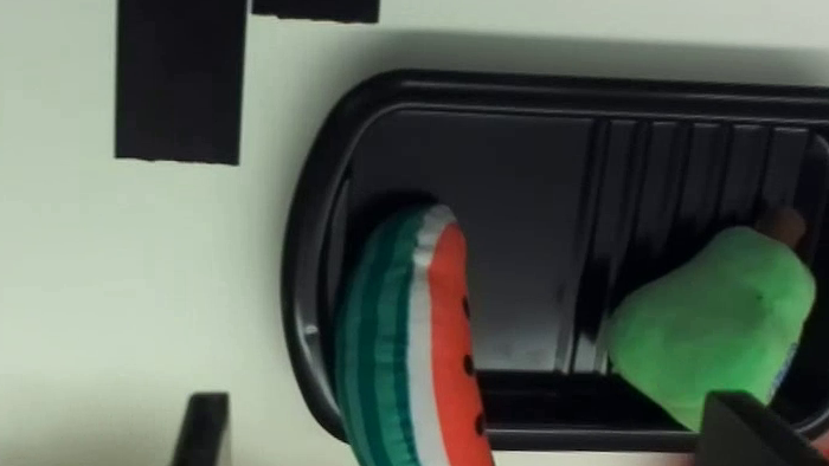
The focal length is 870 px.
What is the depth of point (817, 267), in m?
0.368
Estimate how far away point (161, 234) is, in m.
0.358
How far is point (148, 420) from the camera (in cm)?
38.2
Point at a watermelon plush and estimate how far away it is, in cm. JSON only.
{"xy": [406, 376], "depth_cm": 30.5}
